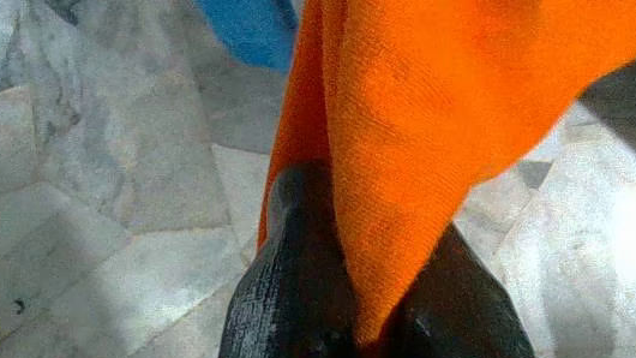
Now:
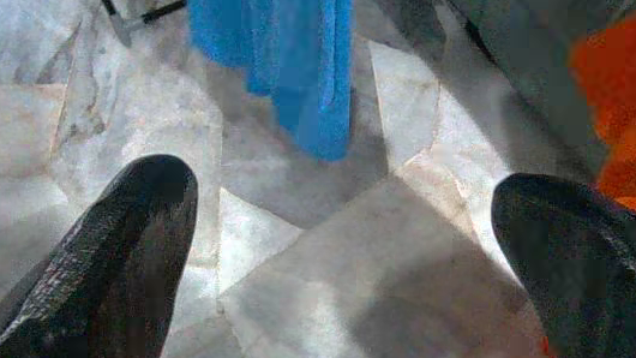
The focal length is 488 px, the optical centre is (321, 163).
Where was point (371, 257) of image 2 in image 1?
hidden
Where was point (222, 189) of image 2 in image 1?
[214, 145]
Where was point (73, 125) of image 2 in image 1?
[49, 123]
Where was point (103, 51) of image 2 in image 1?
[51, 36]
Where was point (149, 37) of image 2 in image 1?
[93, 8]
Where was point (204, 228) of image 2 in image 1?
[209, 190]
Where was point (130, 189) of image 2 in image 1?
on the gripper
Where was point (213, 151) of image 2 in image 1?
[193, 109]
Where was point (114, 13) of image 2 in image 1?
out of view
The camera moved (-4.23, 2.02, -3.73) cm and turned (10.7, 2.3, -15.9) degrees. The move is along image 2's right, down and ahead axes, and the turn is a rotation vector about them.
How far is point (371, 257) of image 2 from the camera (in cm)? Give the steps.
Same point in image 1: hidden, so can't triangulate
Depth ≈ 76.2 cm
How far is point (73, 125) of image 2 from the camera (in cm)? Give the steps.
Same point in image 1: (49, 123)
Lens distortion: small
With the camera's turn undone = (49, 123) rotated by (-10.7, -2.3, 15.9) degrees = (36, 137)
Disparity in x = 36 - 73 = -37 px
Pixels from centre = 36 - 321 = -285 px
Depth = (focal length * move right - pixels from centre * move ahead) / disparity = (488 * (-4.23) - (-285) * (-3.73)) / (-37) = (-2064.24 - 1063.05) / (-37) = -3127.29 / (-37) = 84.5 cm
